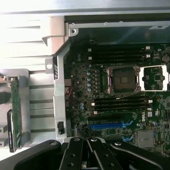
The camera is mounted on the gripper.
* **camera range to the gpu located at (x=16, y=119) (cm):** 30
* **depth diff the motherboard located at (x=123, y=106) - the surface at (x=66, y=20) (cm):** 16
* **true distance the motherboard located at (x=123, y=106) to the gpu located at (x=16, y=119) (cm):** 26
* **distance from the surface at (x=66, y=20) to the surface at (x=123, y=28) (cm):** 10
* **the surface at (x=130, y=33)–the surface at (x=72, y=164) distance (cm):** 28
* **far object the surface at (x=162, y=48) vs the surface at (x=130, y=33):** surface at (x=162, y=48)
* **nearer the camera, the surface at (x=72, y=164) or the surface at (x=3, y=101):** surface at (x=72, y=164)
